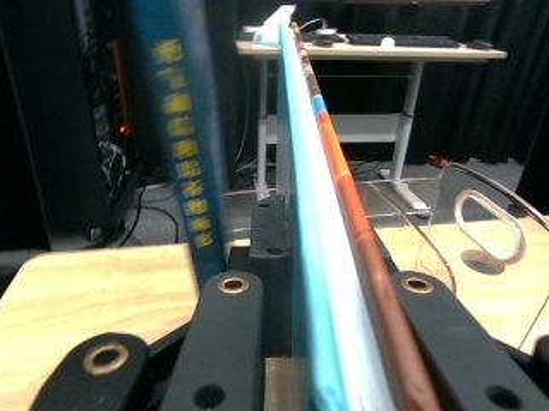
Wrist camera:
- the blue-spined book at pixel (182, 129) depth (from camera): 2.7 inches
- 3D dist the blue-spined book at pixel (182, 129) to point (227, 84): 58.5 inches
- camera range to point (64, 170): 52.8 inches
- point (539, 31) depth value: 80.3 inches
- point (2, 312) depth estimate: 14.3 inches
- point (163, 317) camera range: 14.4 inches
